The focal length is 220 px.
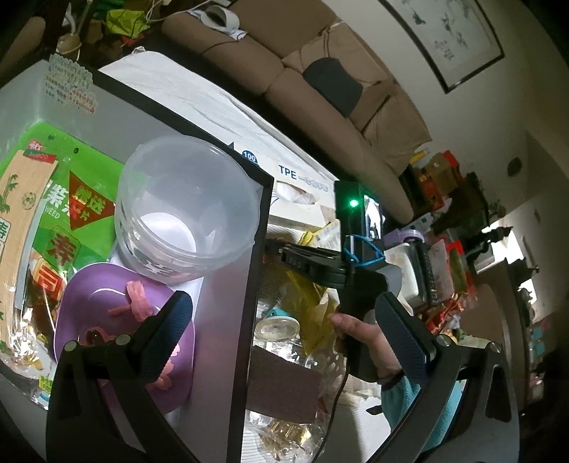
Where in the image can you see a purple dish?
(95, 310)

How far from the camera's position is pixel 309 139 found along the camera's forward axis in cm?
94.2

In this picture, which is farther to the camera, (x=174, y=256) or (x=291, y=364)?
(x=291, y=364)

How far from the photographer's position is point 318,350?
0.251 m

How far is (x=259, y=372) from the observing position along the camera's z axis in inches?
7.22

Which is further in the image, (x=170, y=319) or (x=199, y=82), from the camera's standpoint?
(x=199, y=82)

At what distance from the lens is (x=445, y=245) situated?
0.522 m

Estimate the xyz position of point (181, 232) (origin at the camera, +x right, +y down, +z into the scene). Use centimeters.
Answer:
(-11.8, 0.3, 23.5)

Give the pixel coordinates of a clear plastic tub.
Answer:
(184, 210)

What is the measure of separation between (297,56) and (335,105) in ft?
1.274

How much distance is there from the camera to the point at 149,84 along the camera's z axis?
27.8cm

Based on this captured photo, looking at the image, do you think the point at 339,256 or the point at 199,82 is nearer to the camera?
the point at 339,256

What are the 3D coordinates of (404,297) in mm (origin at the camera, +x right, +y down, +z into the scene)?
(303, 168, 468)

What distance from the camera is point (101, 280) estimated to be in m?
0.139

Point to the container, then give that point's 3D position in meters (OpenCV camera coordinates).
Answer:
(220,310), at (-0.050, 0.063, 0.162)

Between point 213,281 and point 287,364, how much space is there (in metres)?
0.120

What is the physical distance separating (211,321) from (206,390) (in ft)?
0.194

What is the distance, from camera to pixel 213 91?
382mm

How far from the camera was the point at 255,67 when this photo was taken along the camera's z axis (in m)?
0.731

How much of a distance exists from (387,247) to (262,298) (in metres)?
0.506

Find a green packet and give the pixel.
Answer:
(53,199)
